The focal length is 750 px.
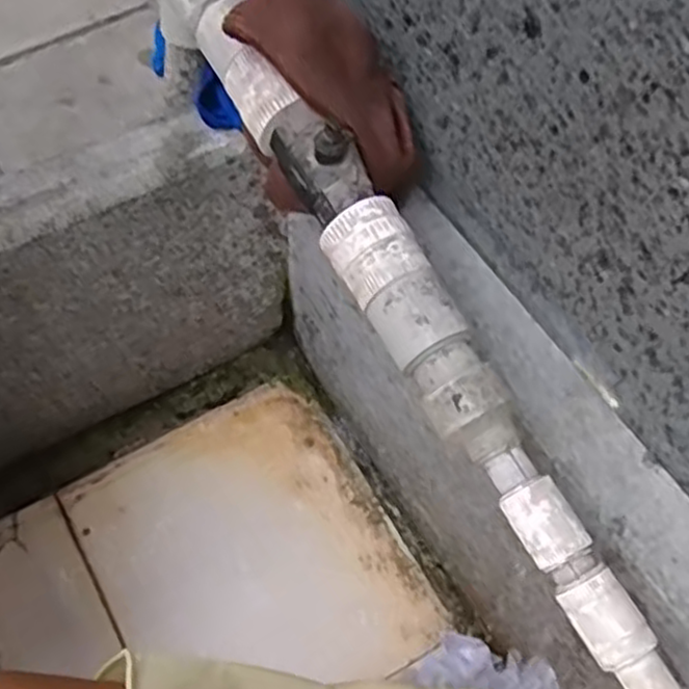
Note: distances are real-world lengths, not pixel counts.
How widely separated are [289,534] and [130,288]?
0.269 metres

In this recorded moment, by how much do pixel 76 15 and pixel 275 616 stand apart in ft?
2.123

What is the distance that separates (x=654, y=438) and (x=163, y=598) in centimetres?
44.2

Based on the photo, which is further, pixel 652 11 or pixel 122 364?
pixel 122 364

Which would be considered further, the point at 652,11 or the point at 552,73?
the point at 552,73

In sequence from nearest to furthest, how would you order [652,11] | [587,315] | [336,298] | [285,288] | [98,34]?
[652,11] → [587,315] → [336,298] → [285,288] → [98,34]

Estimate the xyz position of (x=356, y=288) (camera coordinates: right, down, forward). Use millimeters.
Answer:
(6, -28, 390)

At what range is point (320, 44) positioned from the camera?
402mm

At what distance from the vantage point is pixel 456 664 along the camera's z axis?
473 millimetres

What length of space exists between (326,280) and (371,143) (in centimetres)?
20.4

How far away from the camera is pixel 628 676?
1.066ft

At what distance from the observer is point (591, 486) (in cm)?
41.0

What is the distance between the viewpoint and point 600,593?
33.1cm

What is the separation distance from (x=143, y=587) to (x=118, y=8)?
60.4 cm

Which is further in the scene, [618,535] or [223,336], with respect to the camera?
[223,336]

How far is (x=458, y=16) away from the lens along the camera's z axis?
1.360ft

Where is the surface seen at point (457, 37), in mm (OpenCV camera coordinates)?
(60, -164, 422)

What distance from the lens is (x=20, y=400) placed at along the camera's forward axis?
2.038 ft

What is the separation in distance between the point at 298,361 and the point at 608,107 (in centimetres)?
46.5

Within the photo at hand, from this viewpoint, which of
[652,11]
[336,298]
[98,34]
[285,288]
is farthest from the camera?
[98,34]

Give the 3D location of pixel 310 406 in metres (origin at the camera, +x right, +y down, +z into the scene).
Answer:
(-0.035, 0.063, 0.749)

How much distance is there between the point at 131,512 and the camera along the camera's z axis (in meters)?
0.688

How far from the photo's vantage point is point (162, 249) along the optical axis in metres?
0.577
